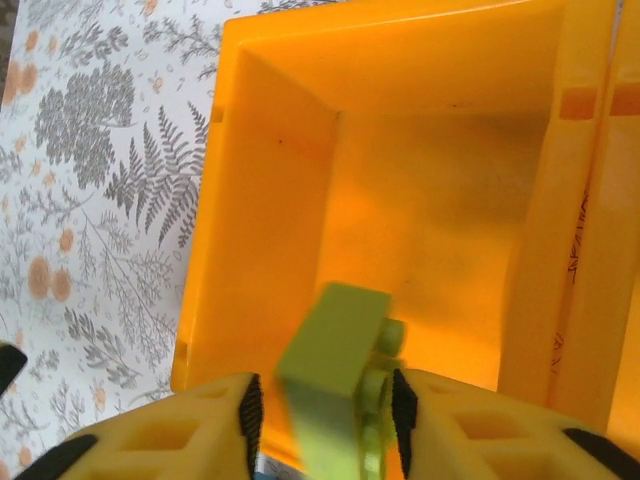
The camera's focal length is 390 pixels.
Prompt: Need the left-right offset of the blurred lime lego at column 340, row 350 wrt the fingertips. (Unit: inches) Use signs: + is left.
Response: -0.1

Prompt: In the wrist-mounted camera's frame, is an up or a down shift needed to point at the blurred lime lego at column 340, row 350?
Response: up

Prompt: Distance of the blurred lime lego at column 340, row 350 from the lens? (Unit: inches)
Response: 3.4

